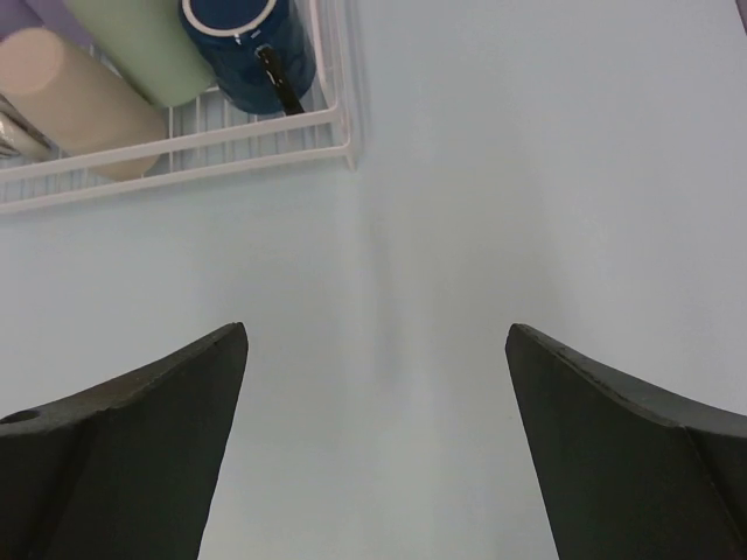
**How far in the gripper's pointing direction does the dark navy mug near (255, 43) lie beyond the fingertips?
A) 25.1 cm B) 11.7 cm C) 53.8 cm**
A

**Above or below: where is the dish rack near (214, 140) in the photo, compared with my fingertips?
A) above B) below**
A

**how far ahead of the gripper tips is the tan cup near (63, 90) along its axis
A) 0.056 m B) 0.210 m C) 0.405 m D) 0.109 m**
B

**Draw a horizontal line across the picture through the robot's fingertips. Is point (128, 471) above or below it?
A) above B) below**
B

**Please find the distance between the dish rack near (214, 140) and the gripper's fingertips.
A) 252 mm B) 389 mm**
A

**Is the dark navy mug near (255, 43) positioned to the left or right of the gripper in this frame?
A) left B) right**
A

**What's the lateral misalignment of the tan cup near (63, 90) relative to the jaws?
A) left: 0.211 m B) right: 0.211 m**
A

